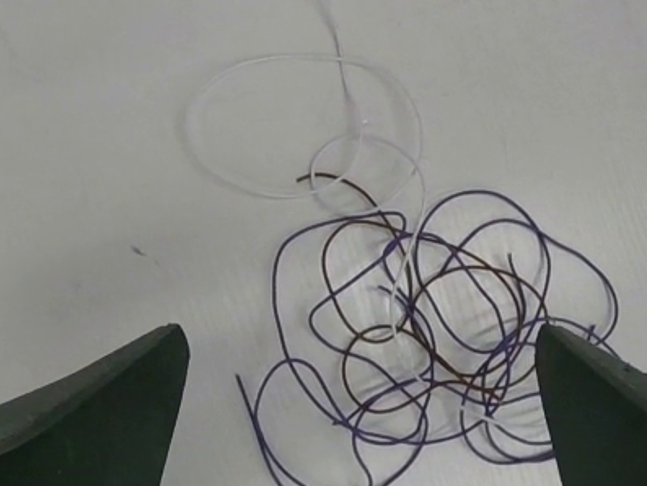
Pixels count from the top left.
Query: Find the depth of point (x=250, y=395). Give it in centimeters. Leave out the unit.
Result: 32.5
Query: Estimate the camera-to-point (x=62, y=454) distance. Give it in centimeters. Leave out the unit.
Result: 9.2
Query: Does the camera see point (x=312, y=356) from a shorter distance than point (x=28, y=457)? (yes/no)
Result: no
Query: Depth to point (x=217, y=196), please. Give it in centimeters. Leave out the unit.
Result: 33.3
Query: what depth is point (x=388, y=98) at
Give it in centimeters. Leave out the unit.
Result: 34.6
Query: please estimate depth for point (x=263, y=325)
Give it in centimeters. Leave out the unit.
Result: 32.9
